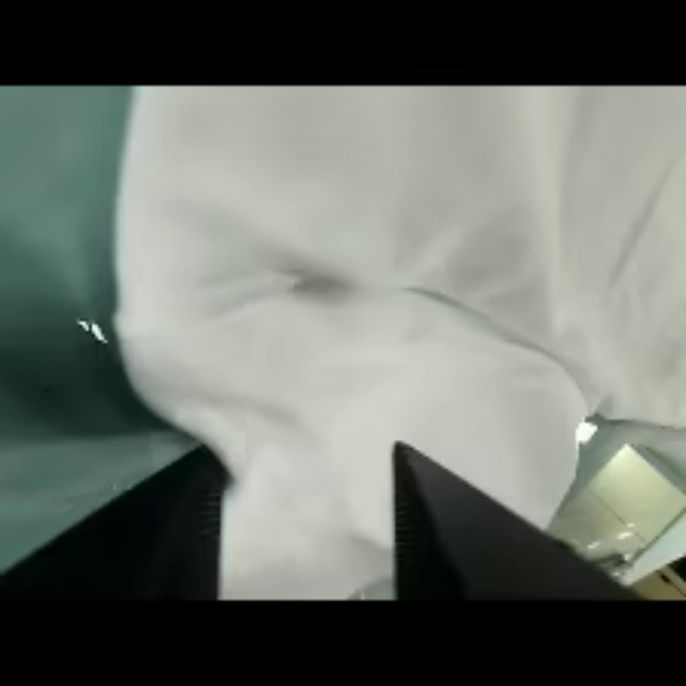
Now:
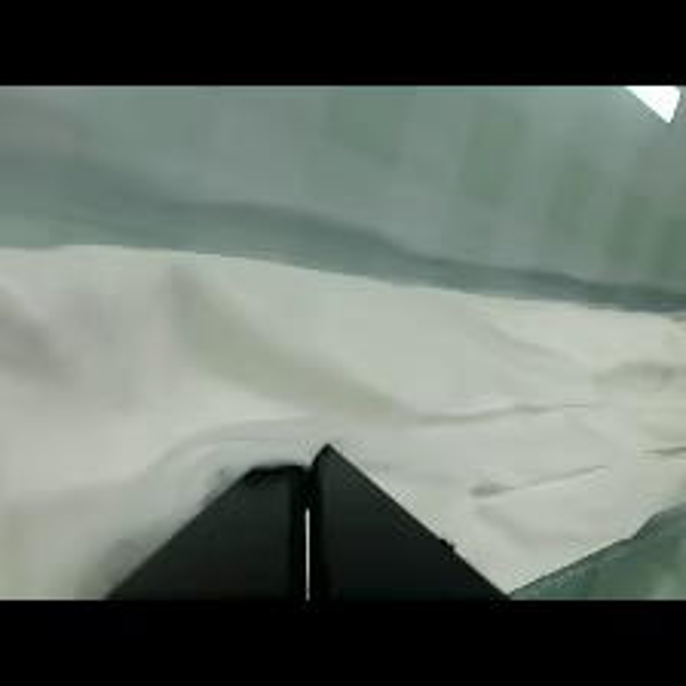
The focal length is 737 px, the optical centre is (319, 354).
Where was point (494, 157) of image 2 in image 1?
out of view
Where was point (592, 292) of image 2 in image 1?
out of view
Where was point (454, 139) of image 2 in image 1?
out of view
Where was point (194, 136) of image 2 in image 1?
out of view
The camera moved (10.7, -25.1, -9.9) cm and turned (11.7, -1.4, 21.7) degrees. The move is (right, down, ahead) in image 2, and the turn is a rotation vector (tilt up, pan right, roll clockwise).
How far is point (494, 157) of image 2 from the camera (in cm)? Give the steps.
In image 1: out of view, so can't triangulate
Estimated depth: about 29.5 cm
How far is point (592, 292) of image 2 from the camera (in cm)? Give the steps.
In image 1: out of view, so can't triangulate
Estimated depth: about 39.4 cm
